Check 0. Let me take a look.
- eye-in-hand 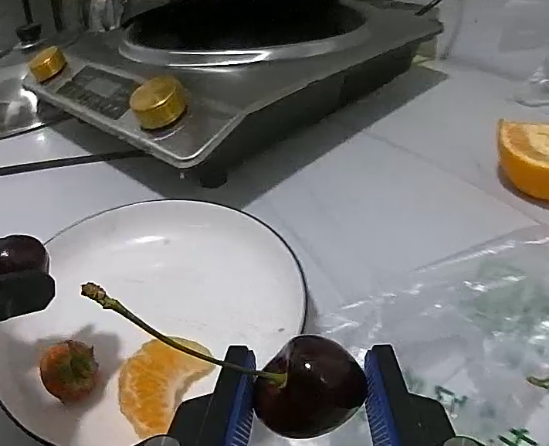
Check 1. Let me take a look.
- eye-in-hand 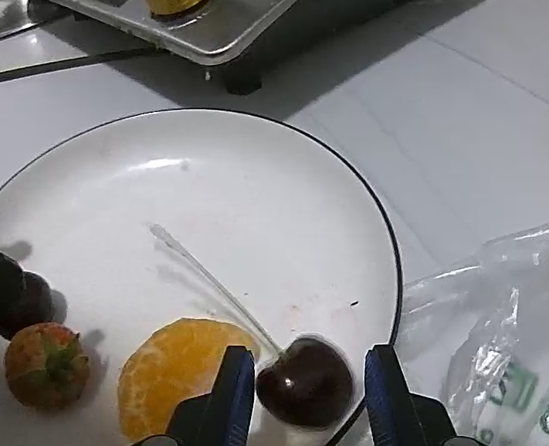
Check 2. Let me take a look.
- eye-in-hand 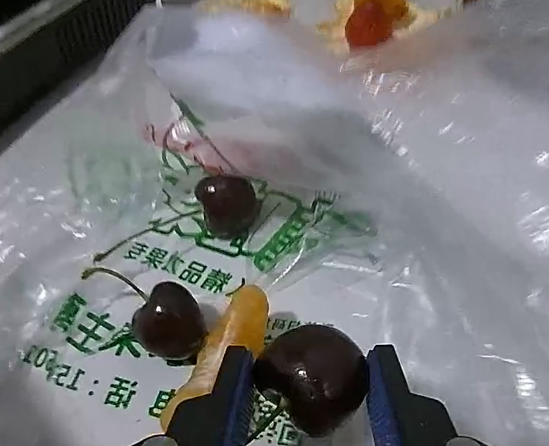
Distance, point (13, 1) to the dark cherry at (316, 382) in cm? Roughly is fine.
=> 58 cm
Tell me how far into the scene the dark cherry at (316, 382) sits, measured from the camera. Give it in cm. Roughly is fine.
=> 11 cm
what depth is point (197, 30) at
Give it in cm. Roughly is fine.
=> 18 cm
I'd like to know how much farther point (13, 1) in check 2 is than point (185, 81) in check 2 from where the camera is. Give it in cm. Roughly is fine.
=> 29 cm
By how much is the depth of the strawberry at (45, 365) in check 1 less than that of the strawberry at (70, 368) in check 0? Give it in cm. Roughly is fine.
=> 7 cm
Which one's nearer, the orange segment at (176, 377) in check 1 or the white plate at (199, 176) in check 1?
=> The orange segment
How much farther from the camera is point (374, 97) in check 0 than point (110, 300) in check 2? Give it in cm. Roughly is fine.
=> 32 cm
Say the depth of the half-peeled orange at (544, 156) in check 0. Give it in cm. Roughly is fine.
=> 33 cm
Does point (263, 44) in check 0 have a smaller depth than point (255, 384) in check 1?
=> Nope
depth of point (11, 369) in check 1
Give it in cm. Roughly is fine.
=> 14 cm
